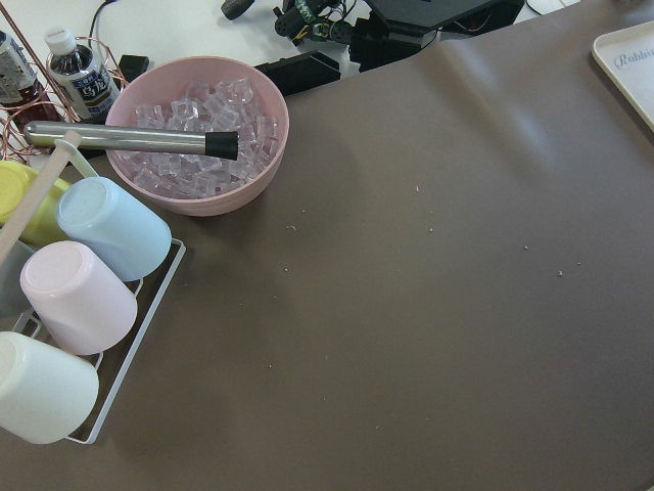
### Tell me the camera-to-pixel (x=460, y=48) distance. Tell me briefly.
Pixel (x=460, y=48) sits about 0.716 m away.

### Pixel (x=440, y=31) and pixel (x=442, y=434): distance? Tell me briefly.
approx 0.625 m

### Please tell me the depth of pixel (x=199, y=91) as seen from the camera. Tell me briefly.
About 0.590 m from the camera.

